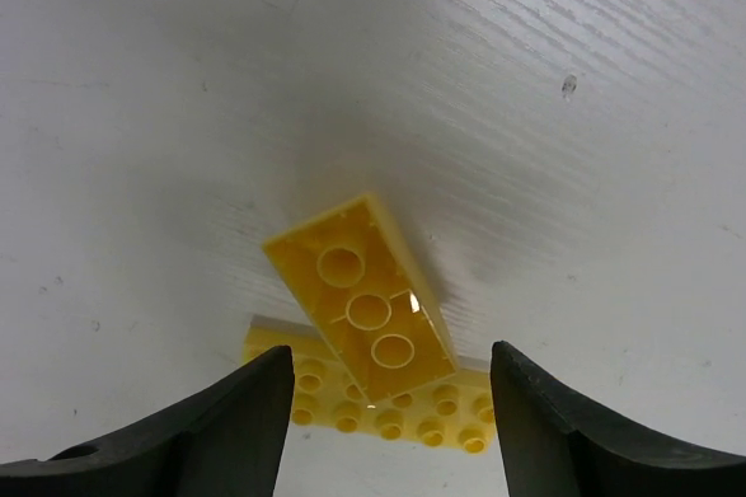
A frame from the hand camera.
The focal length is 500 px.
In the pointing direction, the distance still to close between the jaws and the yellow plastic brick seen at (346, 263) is twelve millimetres.
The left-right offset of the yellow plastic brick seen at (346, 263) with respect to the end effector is twelve millimetres left.
